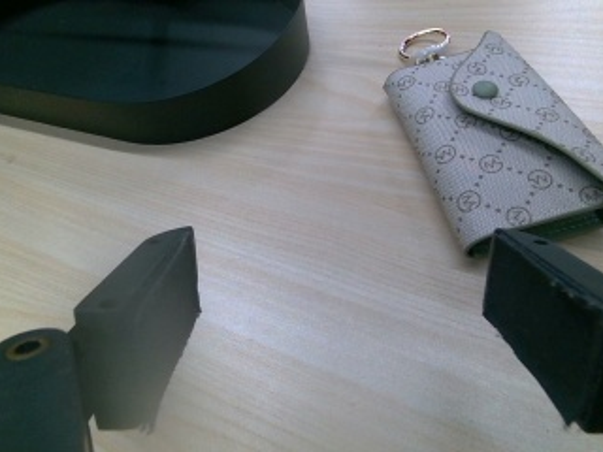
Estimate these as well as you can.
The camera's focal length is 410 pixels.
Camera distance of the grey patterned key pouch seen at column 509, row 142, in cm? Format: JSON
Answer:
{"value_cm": 16.1}
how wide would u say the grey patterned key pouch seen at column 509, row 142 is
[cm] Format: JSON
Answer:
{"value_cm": 6.6}
